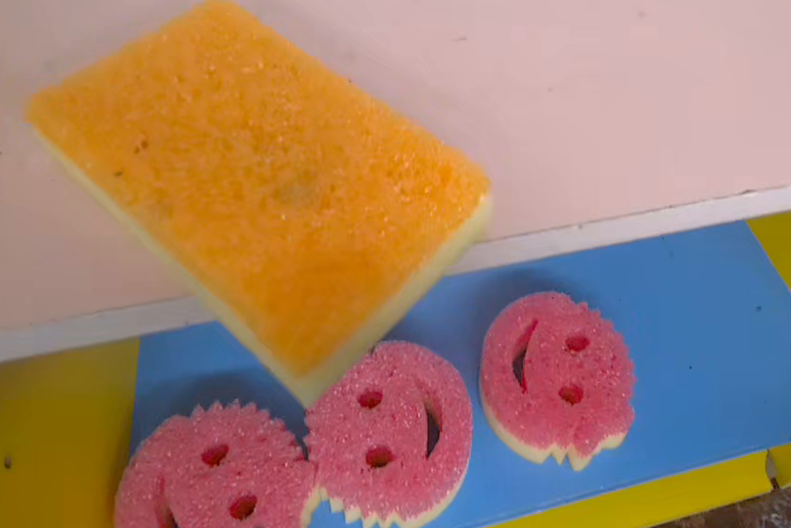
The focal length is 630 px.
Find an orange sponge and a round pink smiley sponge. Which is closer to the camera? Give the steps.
Orange sponge: at (303, 198), depth: about 16.0 cm
Round pink smiley sponge: at (558, 374), depth: about 40.5 cm
Comparison: 16.0 < 40.5
Closer to the camera: orange sponge
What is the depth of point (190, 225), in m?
0.152
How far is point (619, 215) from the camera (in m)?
0.188
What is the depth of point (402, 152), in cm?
17.0
